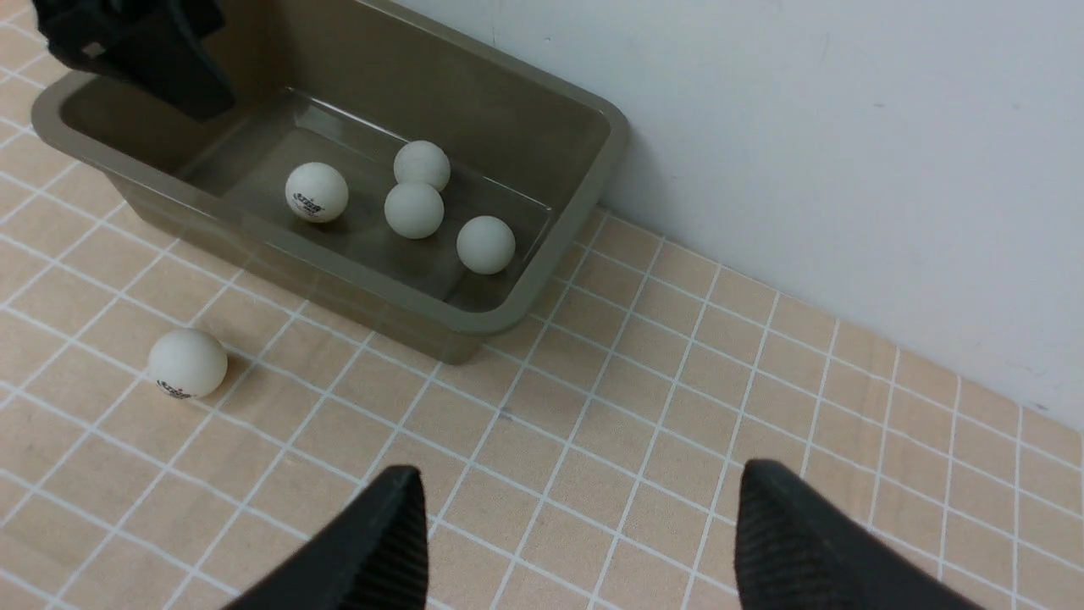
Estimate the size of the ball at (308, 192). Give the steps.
Physical size ≈ 4.1 cm
Endpoints: (285, 192), (348, 192)
Size in pixels = 348 - 285 = 63 px
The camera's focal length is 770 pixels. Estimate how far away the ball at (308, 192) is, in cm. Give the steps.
Distance = focal length × physical size / size in pixels = 770 × 4.1 / 63 = 50.1 cm
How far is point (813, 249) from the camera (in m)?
0.56
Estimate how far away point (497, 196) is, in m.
0.59
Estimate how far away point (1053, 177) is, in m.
0.45
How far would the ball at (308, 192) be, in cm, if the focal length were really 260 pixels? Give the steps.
Distance = focal length × physical size / size in pixels = 260 × 4.1 / 63 = 16.9 cm
